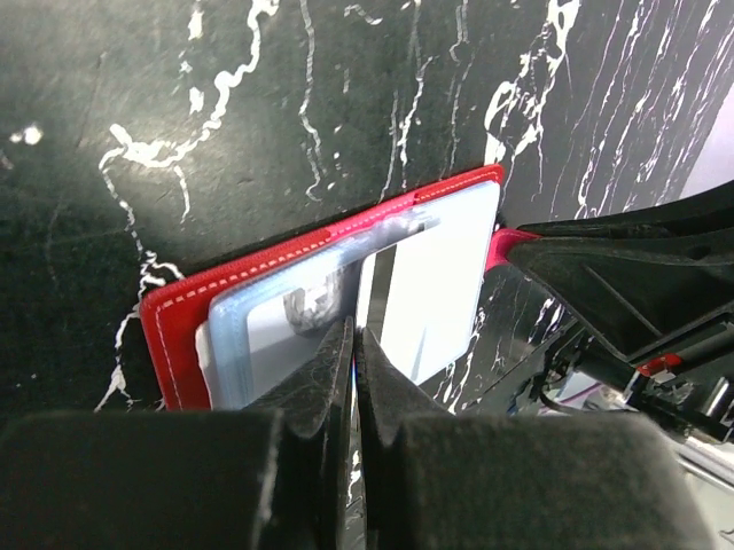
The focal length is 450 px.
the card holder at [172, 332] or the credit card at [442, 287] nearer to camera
The card holder.
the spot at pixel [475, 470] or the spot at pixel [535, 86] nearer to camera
The spot at pixel [475, 470].
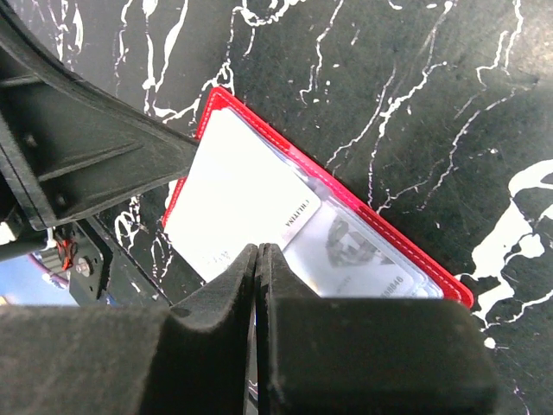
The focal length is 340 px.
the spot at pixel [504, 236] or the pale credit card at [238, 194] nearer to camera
The spot at pixel [504, 236].
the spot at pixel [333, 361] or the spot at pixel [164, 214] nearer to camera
The spot at pixel [333, 361].
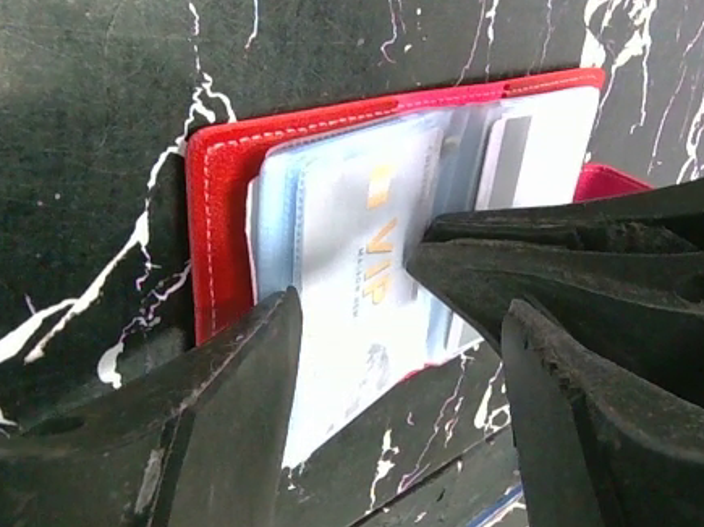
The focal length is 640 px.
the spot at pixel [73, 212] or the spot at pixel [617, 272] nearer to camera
The spot at pixel [73, 212].
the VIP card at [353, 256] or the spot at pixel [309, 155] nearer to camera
The spot at pixel [309, 155].
